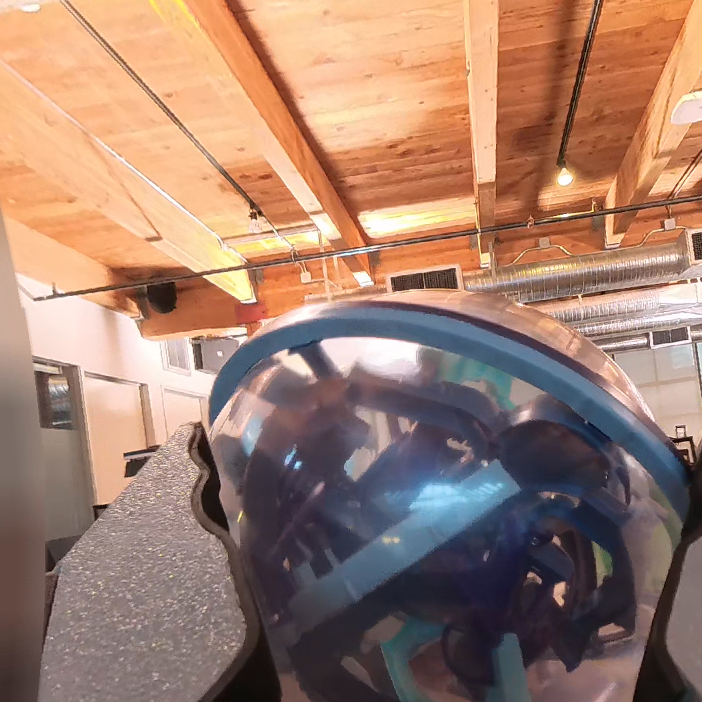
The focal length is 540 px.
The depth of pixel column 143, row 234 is four hundred fifty-three centimetres.
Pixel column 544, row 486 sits twelve centimetres from the camera.
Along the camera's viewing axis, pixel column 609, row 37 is three hundred thirty-four centimetres out.
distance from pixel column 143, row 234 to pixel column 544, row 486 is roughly four hundred seventy-two centimetres
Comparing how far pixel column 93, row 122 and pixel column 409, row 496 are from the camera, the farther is pixel column 93, row 122.
